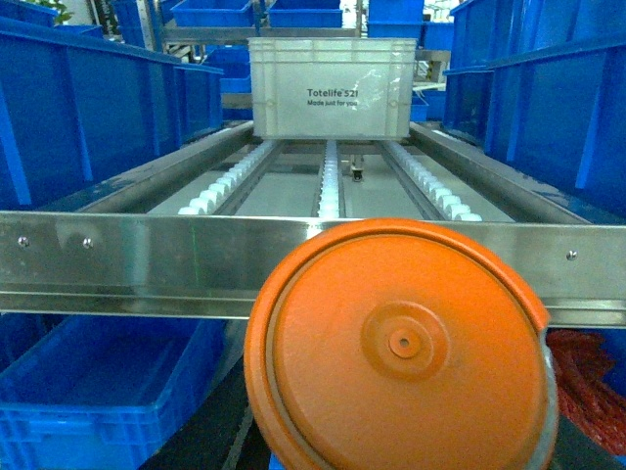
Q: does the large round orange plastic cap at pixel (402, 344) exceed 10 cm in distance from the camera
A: no
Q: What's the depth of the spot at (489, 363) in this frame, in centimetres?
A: 6.4
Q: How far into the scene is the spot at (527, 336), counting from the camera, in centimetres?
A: 6.5
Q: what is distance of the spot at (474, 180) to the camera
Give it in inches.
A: 23.0
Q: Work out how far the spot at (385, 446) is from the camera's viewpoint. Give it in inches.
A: 2.4
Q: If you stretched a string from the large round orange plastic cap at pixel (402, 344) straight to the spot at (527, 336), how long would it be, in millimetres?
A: 21
